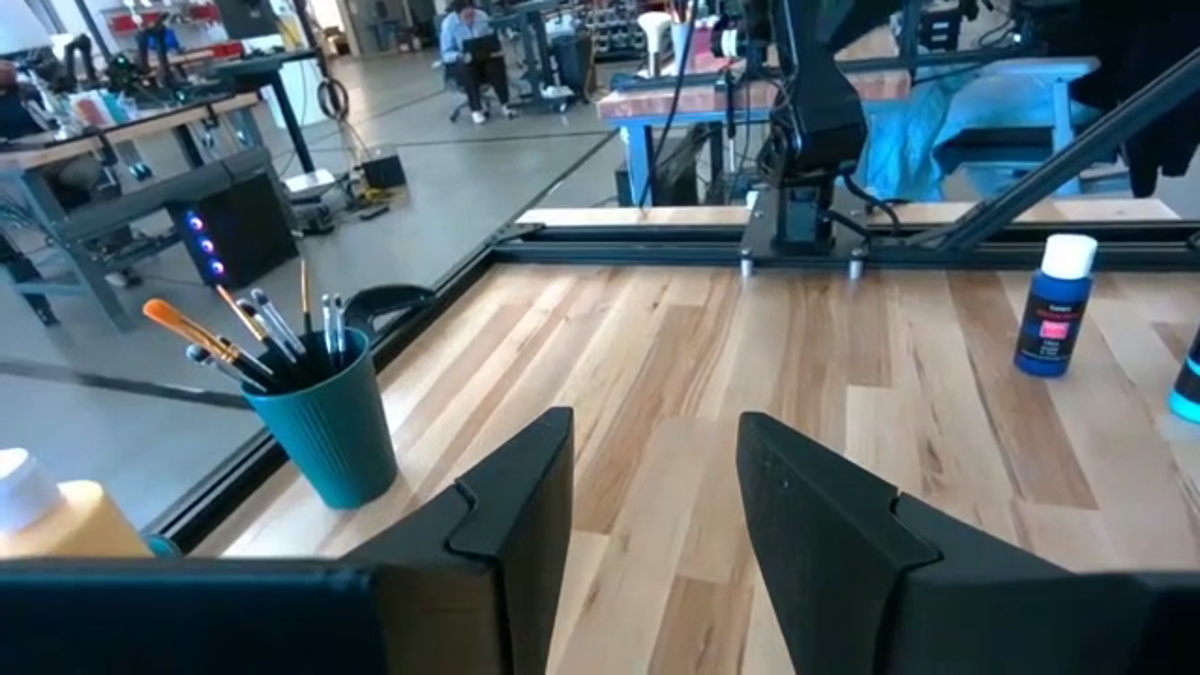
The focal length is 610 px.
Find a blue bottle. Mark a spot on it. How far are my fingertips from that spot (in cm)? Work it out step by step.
Where the fingertips would meet: pixel (660, 448), depth ≈ 11.0 cm
Blue bottle: pixel (1060, 289), depth ≈ 40.2 cm
Ahead = object depth - fingertip depth = 40.2 - 11.0 = 29.2 cm
Right of the fingertips ≈ 29.5 cm
Down from the fingertips ≈ -5.4 cm
Straight-line distance = √(ahead² + right² + down²) = √(29.2² + 29.5² + (-5.4)²) = 41.9 cm
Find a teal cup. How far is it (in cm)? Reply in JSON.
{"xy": [327, 422], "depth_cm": 37.6}
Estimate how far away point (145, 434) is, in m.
2.085
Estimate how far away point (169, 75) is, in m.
3.045
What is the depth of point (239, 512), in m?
0.435
